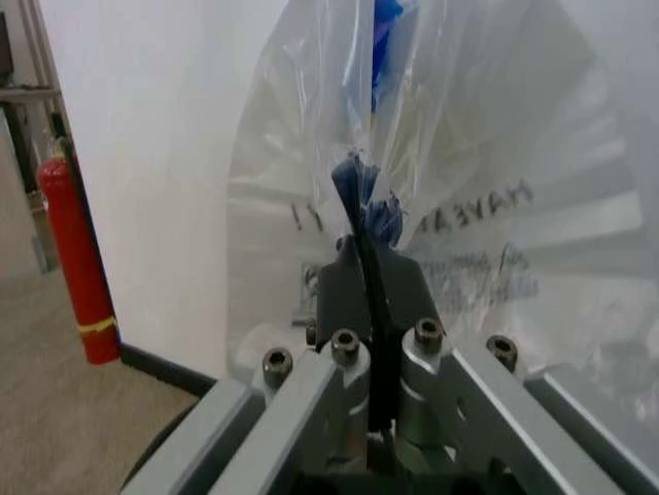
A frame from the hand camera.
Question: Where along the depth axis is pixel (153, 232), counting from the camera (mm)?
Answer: Its depth is about 729 millimeters.

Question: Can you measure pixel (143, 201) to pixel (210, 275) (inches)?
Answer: Just about 8.0 inches.

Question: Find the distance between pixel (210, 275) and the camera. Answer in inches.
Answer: Pixel (210, 275) sits about 26.6 inches away.

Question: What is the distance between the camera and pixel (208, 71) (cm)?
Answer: Around 56.0 centimeters.

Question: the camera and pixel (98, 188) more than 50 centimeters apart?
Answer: yes

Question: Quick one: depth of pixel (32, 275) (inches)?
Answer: Close to 61.4 inches.

